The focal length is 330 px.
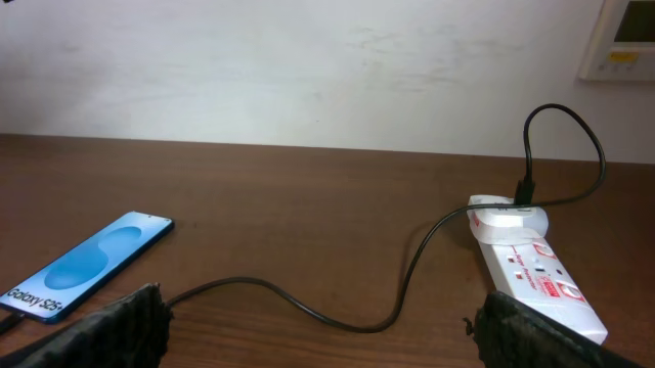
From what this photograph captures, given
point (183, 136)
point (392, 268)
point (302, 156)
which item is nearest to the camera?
point (392, 268)

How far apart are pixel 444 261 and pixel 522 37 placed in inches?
15.28

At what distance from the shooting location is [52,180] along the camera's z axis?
524 millimetres

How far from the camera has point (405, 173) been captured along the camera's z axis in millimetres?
545

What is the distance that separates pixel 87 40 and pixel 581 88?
2.808ft

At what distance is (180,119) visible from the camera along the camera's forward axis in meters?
0.647

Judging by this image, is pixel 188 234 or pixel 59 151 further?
pixel 59 151

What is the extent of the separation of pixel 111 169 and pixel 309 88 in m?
0.366

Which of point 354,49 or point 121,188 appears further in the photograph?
point 354,49

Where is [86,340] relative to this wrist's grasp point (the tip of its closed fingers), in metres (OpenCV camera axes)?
(-0.047, -0.004, -0.030)

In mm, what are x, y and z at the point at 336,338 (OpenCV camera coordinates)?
(10, 130, 276)

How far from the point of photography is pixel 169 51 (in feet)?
1.929

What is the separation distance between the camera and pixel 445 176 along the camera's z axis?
21.03 inches

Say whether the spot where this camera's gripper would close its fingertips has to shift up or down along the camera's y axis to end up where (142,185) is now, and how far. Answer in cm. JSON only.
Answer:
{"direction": "up", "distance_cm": 3.1}

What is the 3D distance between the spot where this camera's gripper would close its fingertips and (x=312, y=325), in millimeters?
212

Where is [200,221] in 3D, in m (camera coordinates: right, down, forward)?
(-0.159, 0.049, 0.425)

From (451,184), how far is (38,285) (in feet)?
1.700

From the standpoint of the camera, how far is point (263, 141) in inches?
25.58

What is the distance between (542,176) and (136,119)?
2.459ft

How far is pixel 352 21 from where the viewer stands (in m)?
0.530

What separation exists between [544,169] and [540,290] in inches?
13.72

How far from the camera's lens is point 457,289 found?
1.060 feet

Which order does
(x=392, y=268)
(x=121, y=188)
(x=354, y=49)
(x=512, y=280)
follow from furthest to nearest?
(x=354, y=49), (x=121, y=188), (x=392, y=268), (x=512, y=280)

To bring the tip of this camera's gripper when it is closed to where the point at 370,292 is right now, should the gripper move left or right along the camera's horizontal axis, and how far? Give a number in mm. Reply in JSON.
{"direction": "right", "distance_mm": 45}

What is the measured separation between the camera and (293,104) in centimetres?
60.7

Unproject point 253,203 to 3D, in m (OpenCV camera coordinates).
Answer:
(-0.099, 0.029, 0.462)

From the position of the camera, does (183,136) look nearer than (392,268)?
No
